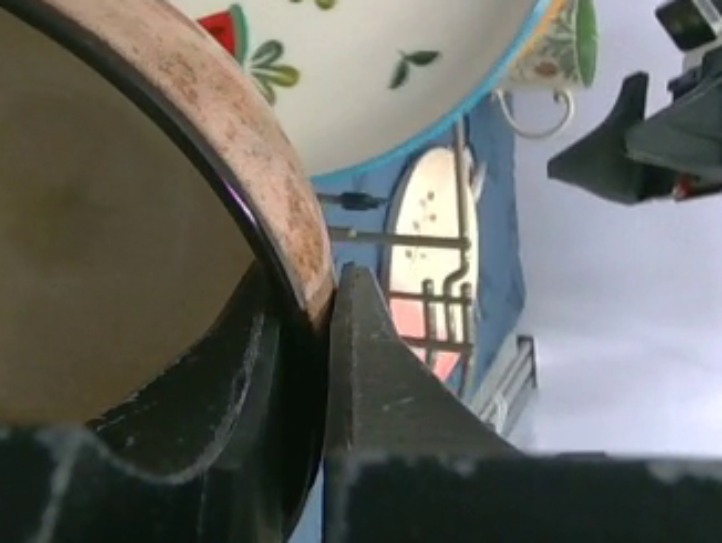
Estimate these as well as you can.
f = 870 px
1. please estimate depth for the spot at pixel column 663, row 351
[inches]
~41.8 in
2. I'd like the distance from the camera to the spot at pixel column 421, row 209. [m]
~0.749 m
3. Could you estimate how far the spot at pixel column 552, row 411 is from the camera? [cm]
~115.6 cm
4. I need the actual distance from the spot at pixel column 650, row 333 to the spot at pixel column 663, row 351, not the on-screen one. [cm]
~2.7 cm
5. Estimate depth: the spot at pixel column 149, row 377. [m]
~0.180 m
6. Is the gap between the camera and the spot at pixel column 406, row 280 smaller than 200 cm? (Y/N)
Y
